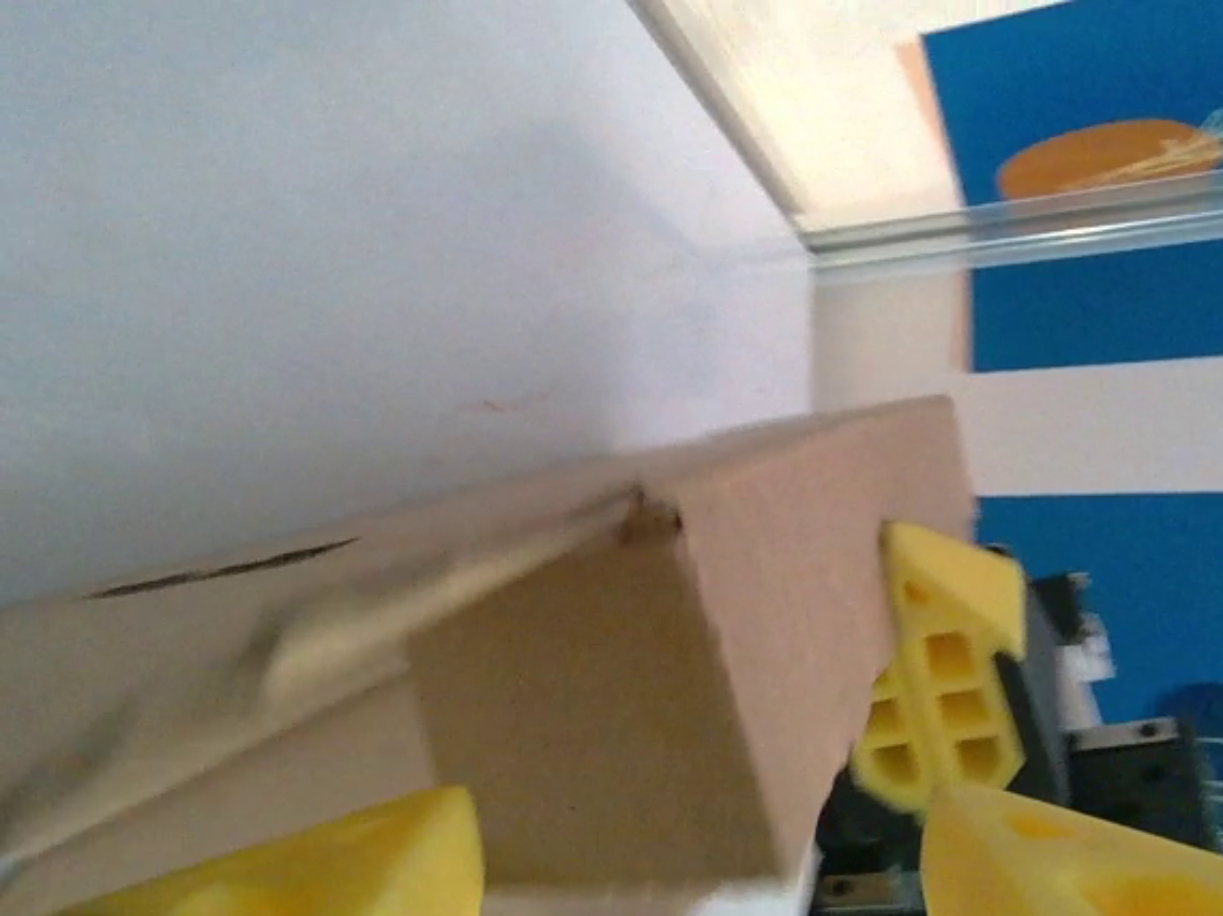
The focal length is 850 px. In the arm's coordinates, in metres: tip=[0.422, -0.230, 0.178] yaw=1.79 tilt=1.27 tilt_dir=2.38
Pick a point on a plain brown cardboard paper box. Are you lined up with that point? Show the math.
Plain brown cardboard paper box: pixel (646, 708)
Spot straight below the gripper: left of the picture
Offset right in the picture ≈ 0.017 m
Offset up in the picture ≈ 0.011 m
Picture right, in the arm's axes = (cos(yaw), sin(yaw)) = (cos(1.79), sin(1.79)) = (-0.217, 0.976)
Picture up, in the arm's axes = (-sin(yaw), cos(yaw)) = (-0.976, -0.217)
Move = offset right × picture right + offset up × picture up = 0.017 × (-0.217, 0.976) + 0.011 × (-0.976, -0.217) = (-0.014, 0.014) m
New position = tip + move = (0.422, -0.230) + (-0.014, 0.014) = (0.408, -0.216) m
Length of the move = √((-0.014)² + 0.014²) = 0.01980 m
Lined up (within 0.02 m)? 0.01980 < 0.02, so yes
